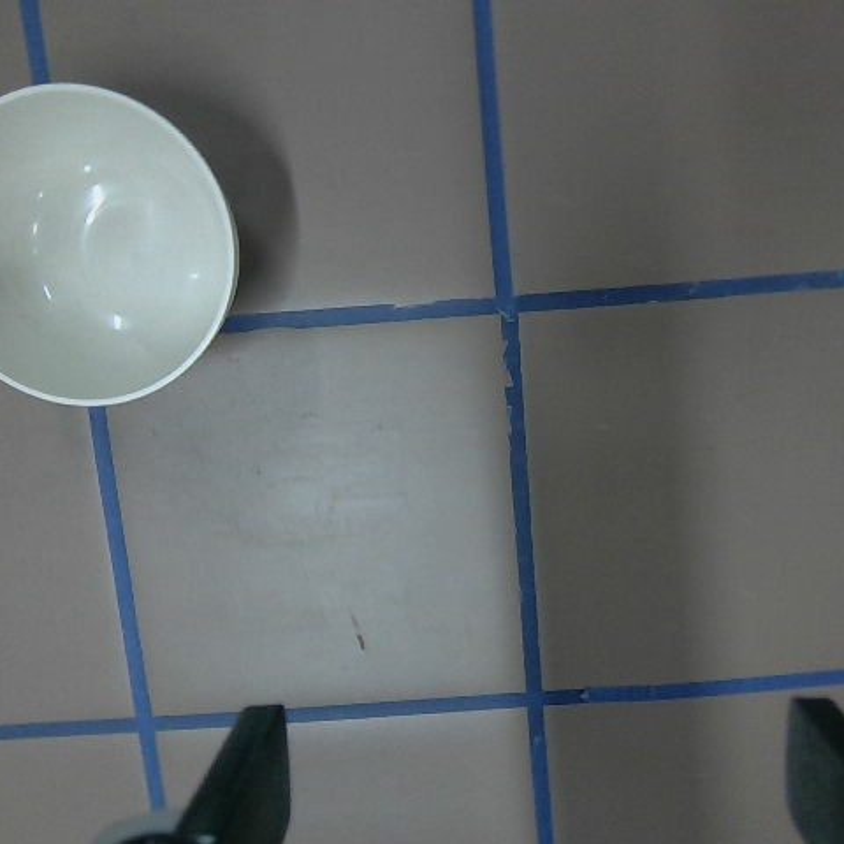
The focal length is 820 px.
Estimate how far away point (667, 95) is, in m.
0.434
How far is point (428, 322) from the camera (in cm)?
45.6
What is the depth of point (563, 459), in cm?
47.0
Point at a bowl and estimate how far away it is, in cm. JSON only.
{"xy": [80, 241], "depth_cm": 44.6}
